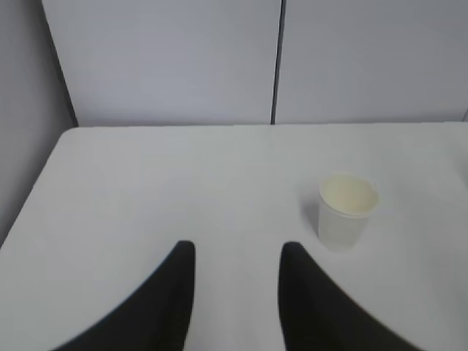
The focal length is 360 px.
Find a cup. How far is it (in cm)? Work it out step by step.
Pixel: (348, 197)
Edges: (347, 250), (349, 173)
Size in the image = √((349 − 347)² + (250 − 173)²) = 77 px
True size ≈ 9.3 cm
Distance from the camera = focal length × true size ÷ size in the image = 360 × 9.3 ÷ 77 = 43.5 cm
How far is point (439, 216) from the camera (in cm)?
48.9
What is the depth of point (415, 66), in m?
0.61
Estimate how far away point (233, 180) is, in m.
0.53
